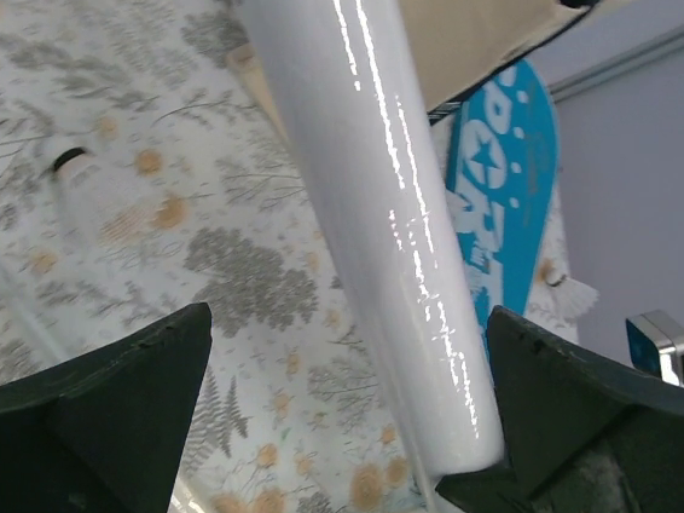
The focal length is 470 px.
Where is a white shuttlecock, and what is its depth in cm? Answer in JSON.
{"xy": [111, 207], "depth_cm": 33.7}
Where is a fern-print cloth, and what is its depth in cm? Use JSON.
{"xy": [103, 51], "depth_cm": 35.3}
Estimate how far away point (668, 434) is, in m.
0.063
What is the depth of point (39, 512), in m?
0.070
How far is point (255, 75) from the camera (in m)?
0.430
